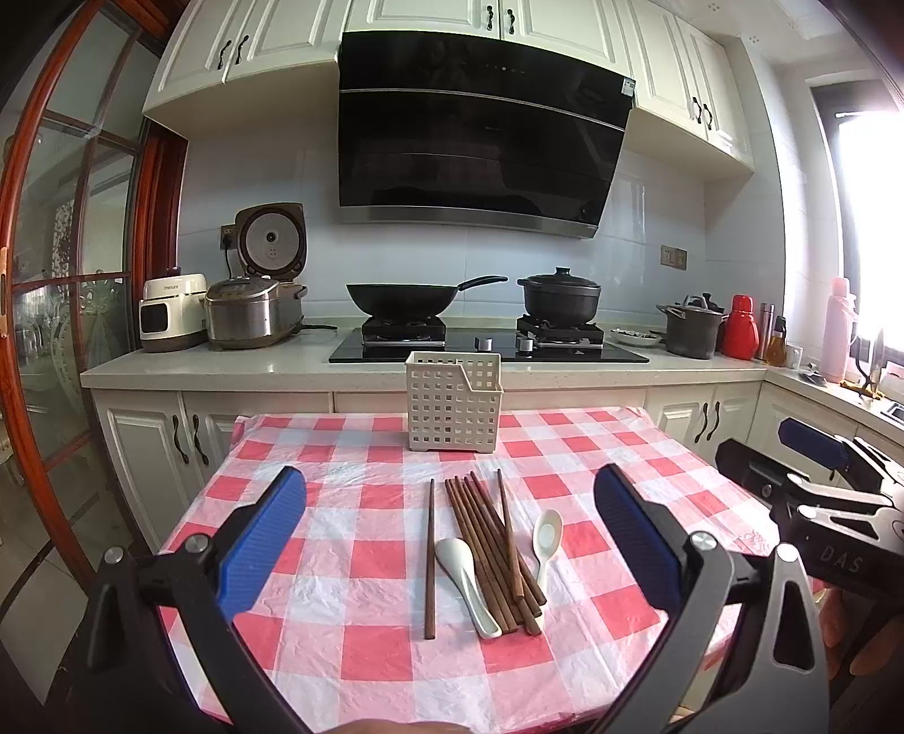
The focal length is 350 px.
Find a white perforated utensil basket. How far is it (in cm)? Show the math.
Position in the image: (453, 401)
Edges: (407, 401), (502, 403)
Span in the image = √((502 - 407)² + (403 - 401)²) = 95 px
Actual span ≈ 14.5 cm
Depth = focal length × actual span / span in the image = 350 × 14.5 / 95 = 53.4 cm
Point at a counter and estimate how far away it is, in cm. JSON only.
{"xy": [225, 361], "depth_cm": 70.4}
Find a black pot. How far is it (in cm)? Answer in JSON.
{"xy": [559, 294], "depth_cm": 90.0}
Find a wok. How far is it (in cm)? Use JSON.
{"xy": [407, 297], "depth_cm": 82.4}
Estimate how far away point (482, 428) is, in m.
0.542
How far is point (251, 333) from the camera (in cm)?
80.9
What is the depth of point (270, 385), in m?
0.636
